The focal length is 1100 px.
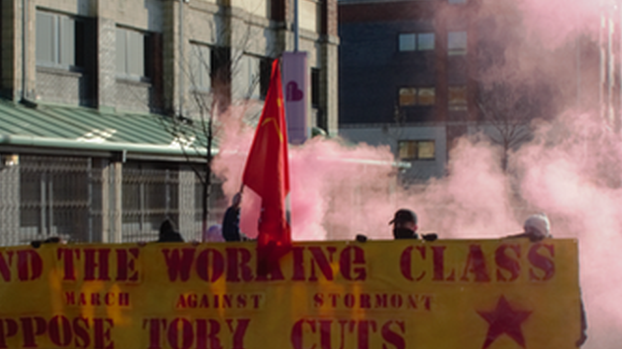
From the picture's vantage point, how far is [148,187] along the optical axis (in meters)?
21.4

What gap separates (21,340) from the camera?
9406 mm

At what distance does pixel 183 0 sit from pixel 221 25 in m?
1.99

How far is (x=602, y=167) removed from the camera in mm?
16236

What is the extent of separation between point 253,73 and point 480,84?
79.3 ft

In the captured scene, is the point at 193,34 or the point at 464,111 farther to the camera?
the point at 464,111

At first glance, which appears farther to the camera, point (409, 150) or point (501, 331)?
point (409, 150)

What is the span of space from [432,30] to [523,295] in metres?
51.7

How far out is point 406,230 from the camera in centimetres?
950

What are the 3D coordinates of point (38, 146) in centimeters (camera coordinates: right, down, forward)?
(-517, -54, 2058)

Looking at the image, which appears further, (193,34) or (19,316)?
(193,34)

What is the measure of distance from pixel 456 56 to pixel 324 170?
128 feet

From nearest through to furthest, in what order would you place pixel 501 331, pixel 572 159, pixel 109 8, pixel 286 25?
pixel 501 331, pixel 572 159, pixel 109 8, pixel 286 25

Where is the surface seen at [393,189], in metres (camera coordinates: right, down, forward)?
(2.06, 0.38, 28.06)

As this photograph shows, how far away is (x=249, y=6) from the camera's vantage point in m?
31.0

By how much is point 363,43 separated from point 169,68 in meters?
34.0

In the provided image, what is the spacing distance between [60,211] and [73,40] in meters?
7.59

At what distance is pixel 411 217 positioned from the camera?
9525mm

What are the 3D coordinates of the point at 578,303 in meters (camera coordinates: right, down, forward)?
(2.01, 0.98, 8.47)

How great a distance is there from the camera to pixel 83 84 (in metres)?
25.3

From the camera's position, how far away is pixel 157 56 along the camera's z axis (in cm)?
2769

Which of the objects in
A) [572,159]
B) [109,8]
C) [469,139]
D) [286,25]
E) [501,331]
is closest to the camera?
[501,331]

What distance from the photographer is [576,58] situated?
34141mm
